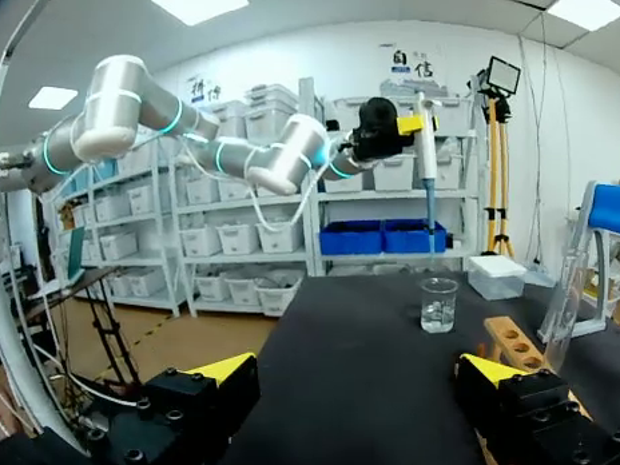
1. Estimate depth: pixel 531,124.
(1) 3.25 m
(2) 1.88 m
(2)
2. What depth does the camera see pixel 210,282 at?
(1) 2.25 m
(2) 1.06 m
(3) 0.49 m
(1)
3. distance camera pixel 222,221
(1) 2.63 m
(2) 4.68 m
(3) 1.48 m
(1)
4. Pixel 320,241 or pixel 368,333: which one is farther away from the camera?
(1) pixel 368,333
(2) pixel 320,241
(2)
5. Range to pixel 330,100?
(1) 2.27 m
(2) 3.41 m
(1)
